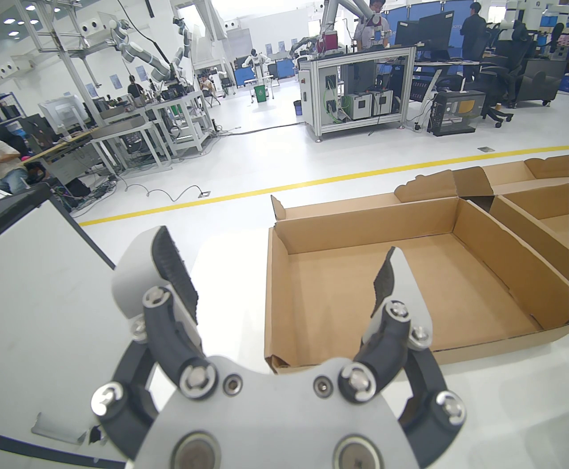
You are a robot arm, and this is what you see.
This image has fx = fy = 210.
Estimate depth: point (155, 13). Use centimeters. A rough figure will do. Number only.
341
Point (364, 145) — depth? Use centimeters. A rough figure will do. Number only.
260
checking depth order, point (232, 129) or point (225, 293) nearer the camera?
point (225, 293)
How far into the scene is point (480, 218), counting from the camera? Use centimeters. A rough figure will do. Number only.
30
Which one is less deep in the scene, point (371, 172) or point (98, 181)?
point (371, 172)
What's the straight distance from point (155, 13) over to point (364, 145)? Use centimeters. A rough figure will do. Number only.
439
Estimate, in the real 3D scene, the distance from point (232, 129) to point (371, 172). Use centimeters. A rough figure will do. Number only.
320
